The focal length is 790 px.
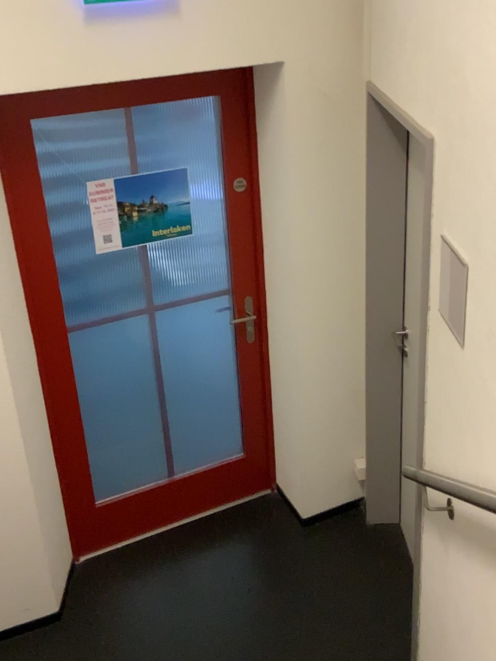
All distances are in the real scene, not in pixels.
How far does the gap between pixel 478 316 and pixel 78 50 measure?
154 centimetres

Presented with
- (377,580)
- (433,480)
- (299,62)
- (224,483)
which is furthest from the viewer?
(224,483)

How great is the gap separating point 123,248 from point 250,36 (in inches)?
39.2

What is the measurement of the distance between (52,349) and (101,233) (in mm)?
507

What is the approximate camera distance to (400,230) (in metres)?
3.03

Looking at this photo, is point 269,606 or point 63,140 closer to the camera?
point 63,140

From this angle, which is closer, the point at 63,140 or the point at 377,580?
the point at 63,140

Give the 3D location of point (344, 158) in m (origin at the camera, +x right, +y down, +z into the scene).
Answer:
(0.37, -0.66, 3.02)

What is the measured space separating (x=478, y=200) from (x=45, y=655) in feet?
8.12

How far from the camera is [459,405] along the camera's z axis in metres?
2.03

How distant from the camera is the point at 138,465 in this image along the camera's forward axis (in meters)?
3.66

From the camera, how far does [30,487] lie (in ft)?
10.0

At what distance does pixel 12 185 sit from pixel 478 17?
5.95 ft

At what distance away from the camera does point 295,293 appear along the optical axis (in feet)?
10.9

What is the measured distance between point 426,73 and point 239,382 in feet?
6.58

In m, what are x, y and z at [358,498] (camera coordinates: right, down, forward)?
(0.52, 0.79, 3.77)

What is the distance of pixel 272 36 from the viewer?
2.77m

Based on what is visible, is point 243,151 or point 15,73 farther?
point 243,151

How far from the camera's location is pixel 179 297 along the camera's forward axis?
345 centimetres

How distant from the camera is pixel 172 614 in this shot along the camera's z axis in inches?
130

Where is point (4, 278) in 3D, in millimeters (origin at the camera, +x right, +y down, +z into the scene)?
(-863, -185, 2811)

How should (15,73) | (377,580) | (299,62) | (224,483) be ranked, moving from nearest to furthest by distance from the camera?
1. (15,73)
2. (299,62)
3. (377,580)
4. (224,483)

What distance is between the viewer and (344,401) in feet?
11.5
